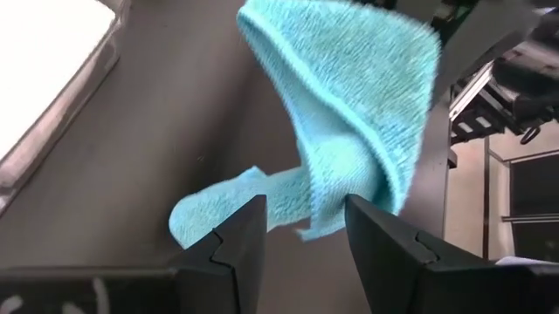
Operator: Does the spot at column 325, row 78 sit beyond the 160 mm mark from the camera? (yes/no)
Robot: no
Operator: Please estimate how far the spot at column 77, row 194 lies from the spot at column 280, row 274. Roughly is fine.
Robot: 226 mm
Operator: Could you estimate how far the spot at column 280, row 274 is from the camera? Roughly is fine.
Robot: 332 mm
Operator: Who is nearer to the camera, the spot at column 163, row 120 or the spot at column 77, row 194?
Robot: the spot at column 77, row 194
